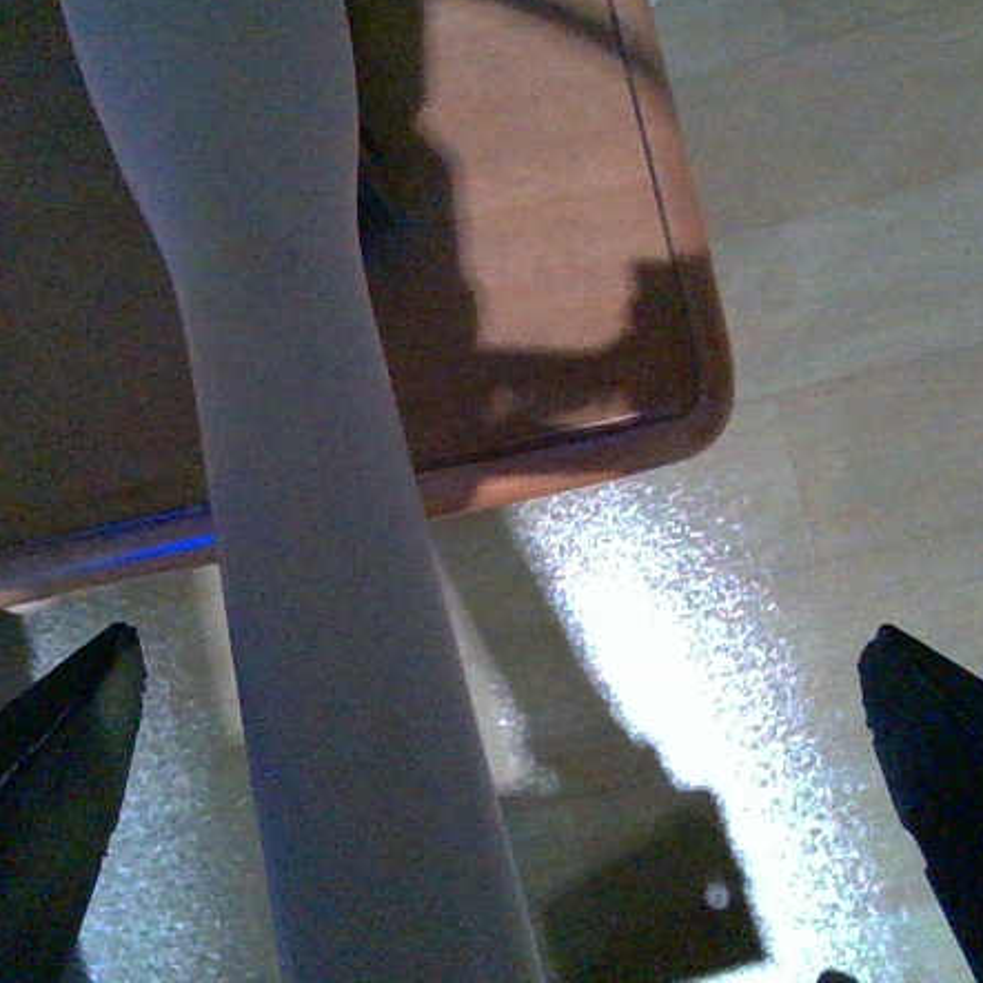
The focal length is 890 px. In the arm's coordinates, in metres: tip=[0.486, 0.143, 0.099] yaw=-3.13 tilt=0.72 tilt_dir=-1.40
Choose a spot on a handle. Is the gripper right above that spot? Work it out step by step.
Handle: pixel (316, 495)
Spot straight below the gripper: (537, 635)
Offset right in the image ≈ -0.021 m
Offset up in the image ≈ 0.018 m
Image right, in the arm's axes = (cos(yaw), sin(yaw)) = (cos(-3.13), sin(-3.13)) = (-1.000, -0.012)
Image up, in the arm's axes = (-sin(yaw), cos(yaw)) = (0.012, -1.000)
Move = offset right · image right + offset up · image up = -0.021 · (-1.000, -0.012) + 0.018 · (0.012, -1.000) = (0.021, -0.018) m
Target = tip + move = (0.486, 0.143) + (0.021, -0.018) = (0.507, 0.125) m
Length of the move = √(0.021² + (-0.018)²) = 0.028 m
Lined up (within 0.02 m)? 0.028 ≥ 0.02, so no
